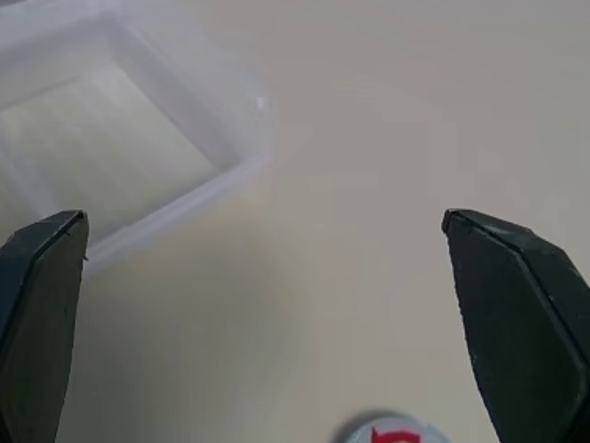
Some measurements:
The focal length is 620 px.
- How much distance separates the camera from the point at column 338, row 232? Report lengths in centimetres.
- 26.8 centimetres
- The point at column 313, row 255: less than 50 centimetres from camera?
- yes
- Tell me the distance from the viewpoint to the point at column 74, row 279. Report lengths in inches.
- 4.4 inches
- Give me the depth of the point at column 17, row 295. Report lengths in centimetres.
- 8.6 centimetres
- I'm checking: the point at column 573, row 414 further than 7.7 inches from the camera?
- no
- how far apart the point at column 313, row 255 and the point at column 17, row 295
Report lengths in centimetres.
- 17.8 centimetres
